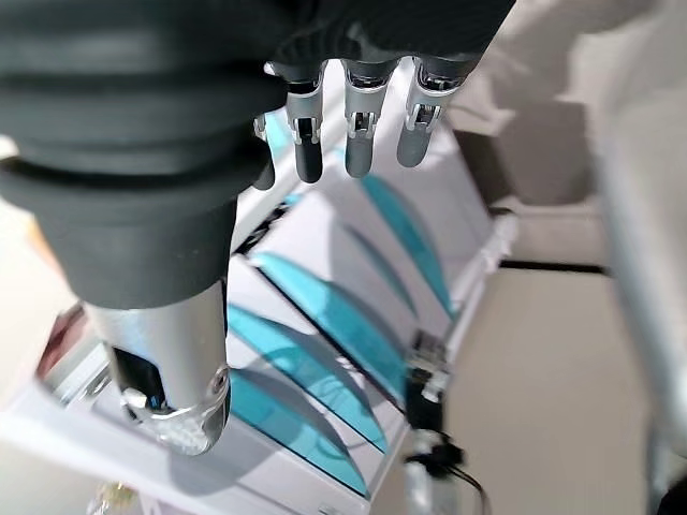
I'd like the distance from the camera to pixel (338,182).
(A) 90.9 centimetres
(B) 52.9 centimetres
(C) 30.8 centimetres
B

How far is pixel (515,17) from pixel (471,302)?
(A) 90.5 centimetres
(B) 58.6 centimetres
B

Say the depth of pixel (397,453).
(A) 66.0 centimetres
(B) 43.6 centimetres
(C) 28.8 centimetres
A

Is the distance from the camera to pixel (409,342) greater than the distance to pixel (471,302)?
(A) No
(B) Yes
A

